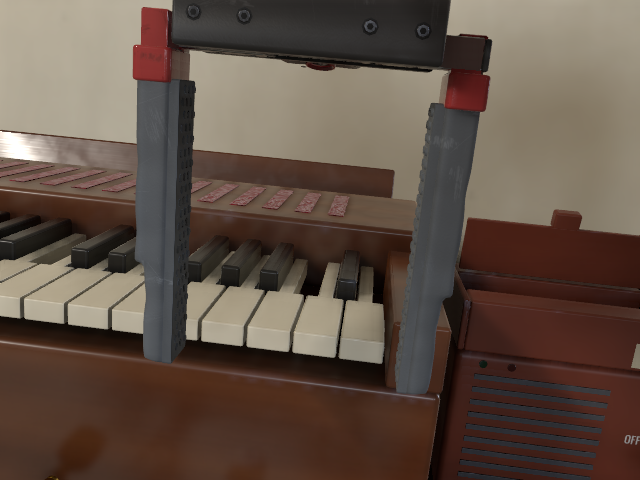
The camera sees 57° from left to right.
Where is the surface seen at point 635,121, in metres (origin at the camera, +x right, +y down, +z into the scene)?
(0.380, -0.143, 0.708)

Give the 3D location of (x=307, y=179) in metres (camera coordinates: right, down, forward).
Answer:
(-0.014, -0.066, 0.638)

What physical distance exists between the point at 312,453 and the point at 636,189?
0.604 meters

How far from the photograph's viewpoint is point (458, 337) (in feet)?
1.372

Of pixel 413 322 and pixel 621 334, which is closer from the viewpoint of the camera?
pixel 413 322

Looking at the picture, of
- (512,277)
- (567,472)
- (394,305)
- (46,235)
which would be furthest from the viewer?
(512,277)

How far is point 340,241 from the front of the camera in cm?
41.9

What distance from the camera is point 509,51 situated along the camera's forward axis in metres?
0.704

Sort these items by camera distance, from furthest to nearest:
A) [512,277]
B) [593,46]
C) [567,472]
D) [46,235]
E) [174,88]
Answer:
[593,46] → [512,277] → [567,472] → [46,235] → [174,88]

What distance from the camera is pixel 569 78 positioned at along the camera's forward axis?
2.310 ft

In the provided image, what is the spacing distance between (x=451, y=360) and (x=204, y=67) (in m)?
0.497

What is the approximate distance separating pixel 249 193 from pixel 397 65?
1.069ft

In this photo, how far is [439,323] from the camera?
0.285m

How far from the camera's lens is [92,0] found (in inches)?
28.98

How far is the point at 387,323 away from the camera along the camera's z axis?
330 millimetres

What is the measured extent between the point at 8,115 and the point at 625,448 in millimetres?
792

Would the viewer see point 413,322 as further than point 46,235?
No

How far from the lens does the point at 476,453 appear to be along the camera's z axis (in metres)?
0.435

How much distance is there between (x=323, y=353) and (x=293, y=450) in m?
0.054

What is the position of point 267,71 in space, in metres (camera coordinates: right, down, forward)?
(-0.066, -0.211, 0.736)

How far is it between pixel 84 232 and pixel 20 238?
0.223 feet

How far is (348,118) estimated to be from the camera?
74.0cm
